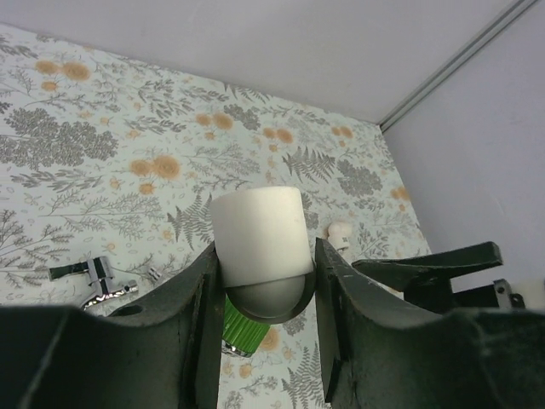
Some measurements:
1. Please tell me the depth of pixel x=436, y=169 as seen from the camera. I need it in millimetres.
875
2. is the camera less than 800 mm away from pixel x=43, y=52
yes
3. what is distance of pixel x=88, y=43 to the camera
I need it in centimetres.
58.6
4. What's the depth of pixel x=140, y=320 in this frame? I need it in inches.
2.6
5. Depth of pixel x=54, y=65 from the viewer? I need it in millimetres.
537
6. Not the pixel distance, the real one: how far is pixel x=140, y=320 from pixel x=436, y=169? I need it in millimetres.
931
